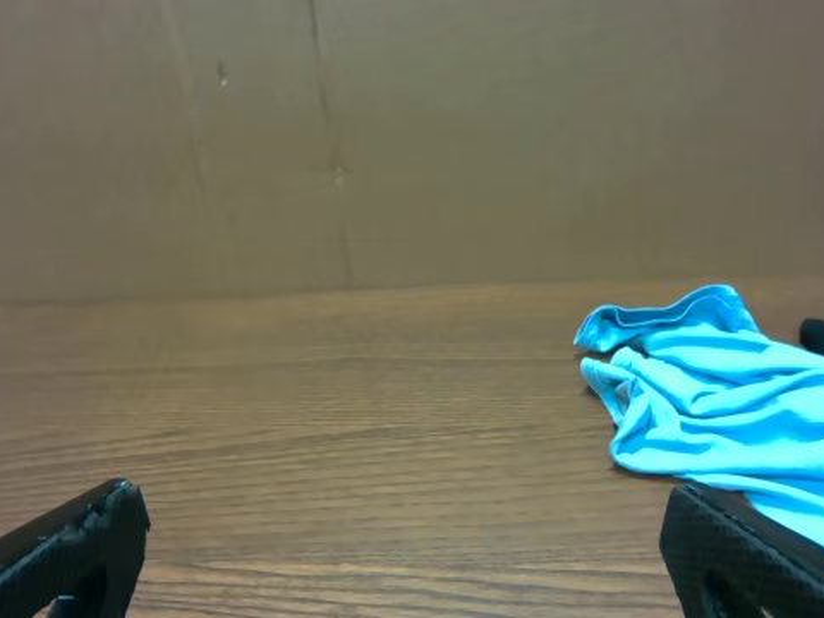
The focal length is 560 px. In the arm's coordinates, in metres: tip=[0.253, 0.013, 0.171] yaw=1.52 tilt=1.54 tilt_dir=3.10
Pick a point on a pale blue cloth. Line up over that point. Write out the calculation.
Pale blue cloth: pixel (773, 421)
Spot straight below the gripper: below the picture
Gap right in the picture ≈ 0.219 m
Gap up in the picture ≈ 0.212 m
Picture right, in the arm's axes = (cos(yaw), sin(yaw)) = (cos(1.52), sin(1.52)) = (0.051, 0.999)
Picture up, in the arm's axes = (-sin(yaw), cos(yaw)) = (-0.999, 0.051)
Move = gap right × picture right + gap up × picture up = 0.219 × (0.051, 0.999) + 0.212 × (-0.999, 0.051) = (-0.201, 0.230) m
Target = tip + move = (0.253, 0.013) + (-0.201, 0.230) = (0.052, 0.243) m
Distance to move = √((-0.201)² + 0.230²) = 0.305 m
Lined up already (within 0.02 m)? 0.305 ≥ 0.02, so no
